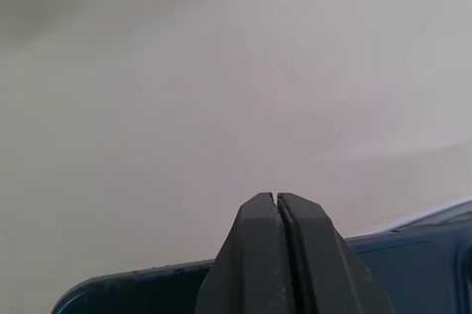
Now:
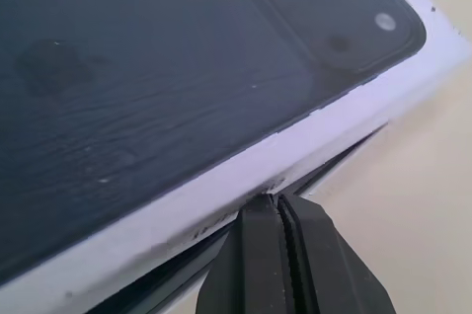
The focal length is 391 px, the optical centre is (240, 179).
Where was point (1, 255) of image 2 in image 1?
out of view
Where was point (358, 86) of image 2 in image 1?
out of view
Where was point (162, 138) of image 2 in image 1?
out of view
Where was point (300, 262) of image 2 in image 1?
on the gripper
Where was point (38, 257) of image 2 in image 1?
out of view
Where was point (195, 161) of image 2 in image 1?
out of view
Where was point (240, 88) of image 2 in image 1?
out of view
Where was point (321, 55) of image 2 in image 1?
out of view
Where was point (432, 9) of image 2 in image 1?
out of view
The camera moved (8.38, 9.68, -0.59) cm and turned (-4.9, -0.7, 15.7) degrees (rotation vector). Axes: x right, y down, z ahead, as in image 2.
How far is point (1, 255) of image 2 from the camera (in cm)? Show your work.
Match in image 1: out of view, so can't triangulate
Depth ≈ 7.3 cm
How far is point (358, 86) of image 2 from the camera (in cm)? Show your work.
Match in image 1: out of view, so can't triangulate
Depth ≈ 10.6 cm
